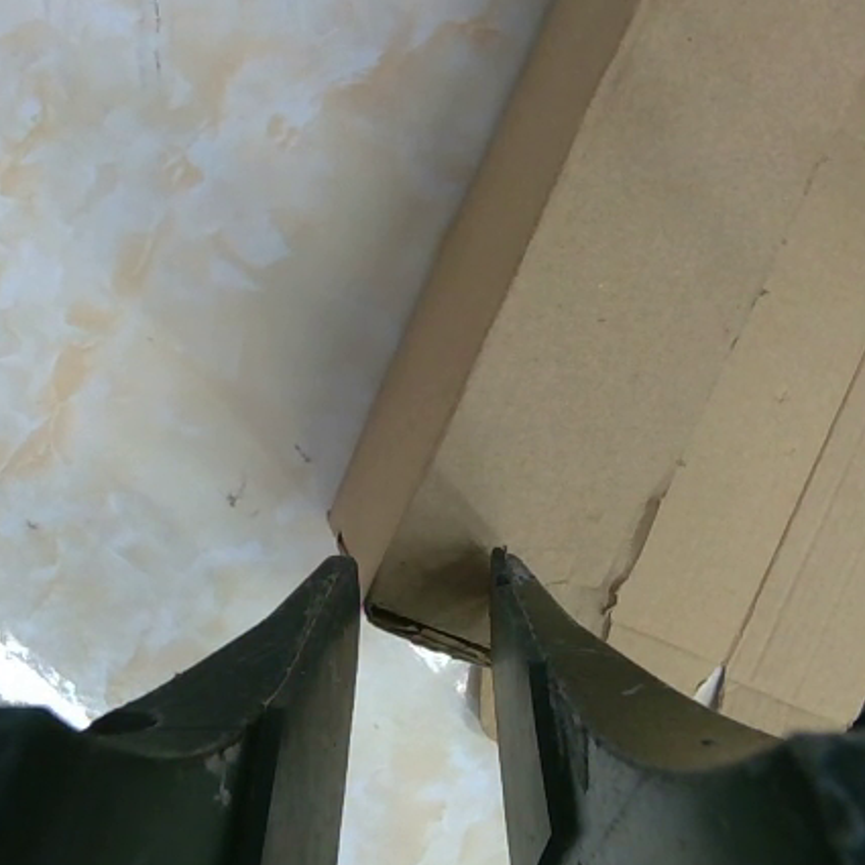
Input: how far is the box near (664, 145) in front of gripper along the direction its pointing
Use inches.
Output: approximately 2.3 in
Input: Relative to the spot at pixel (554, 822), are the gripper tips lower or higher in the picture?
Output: higher
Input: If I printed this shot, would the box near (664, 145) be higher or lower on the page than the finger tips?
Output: higher
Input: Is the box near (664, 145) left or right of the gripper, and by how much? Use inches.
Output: 1.7 in right
